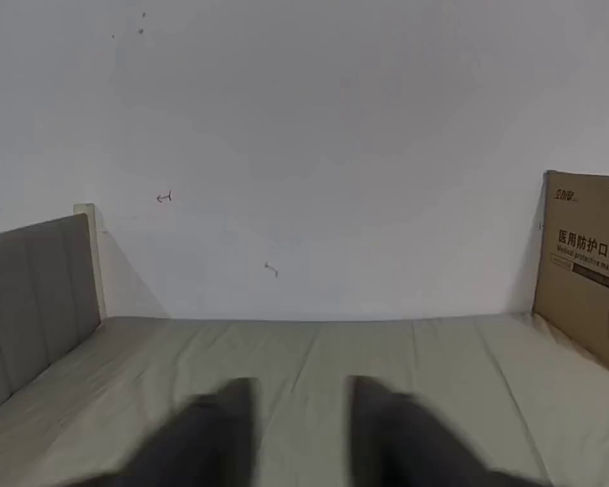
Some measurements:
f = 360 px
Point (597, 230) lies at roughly 801 millimeters from the camera.
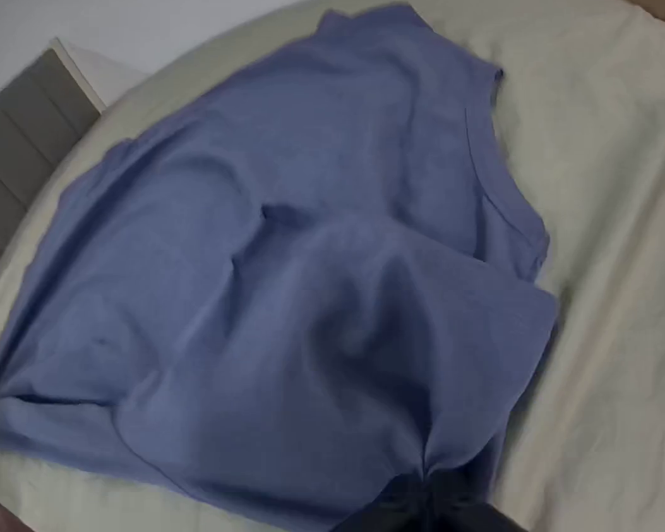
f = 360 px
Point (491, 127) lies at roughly 213 millimeters from the camera.
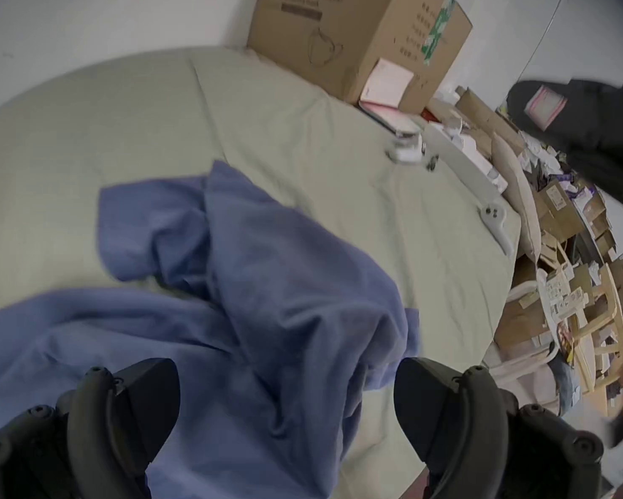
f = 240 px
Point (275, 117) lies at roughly 387 millimeters from the camera.
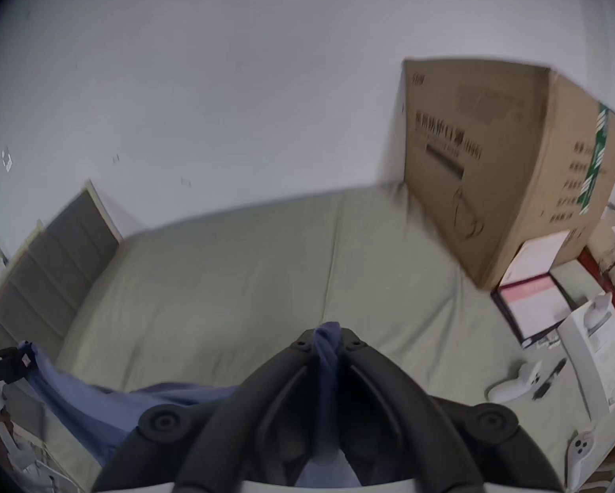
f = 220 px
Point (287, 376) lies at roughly 73 millimeters from the camera.
